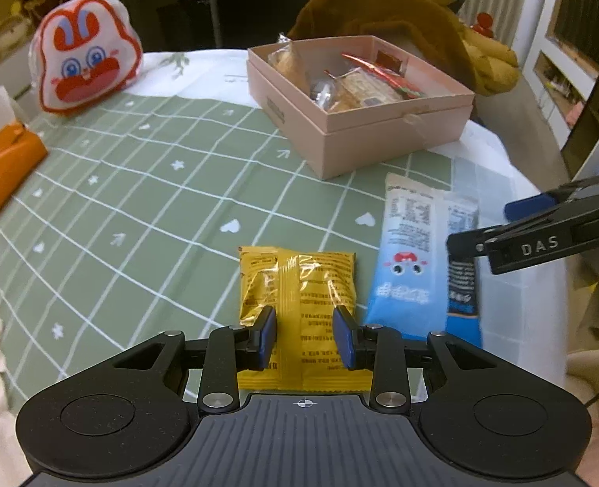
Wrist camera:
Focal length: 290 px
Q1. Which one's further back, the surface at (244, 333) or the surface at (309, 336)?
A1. surface at (309, 336)

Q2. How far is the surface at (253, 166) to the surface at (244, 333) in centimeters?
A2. 19.8

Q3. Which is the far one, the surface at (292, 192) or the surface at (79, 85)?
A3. surface at (79, 85)

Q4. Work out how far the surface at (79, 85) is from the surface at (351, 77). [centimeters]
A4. 42.8

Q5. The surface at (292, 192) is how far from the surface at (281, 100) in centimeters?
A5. 9.8

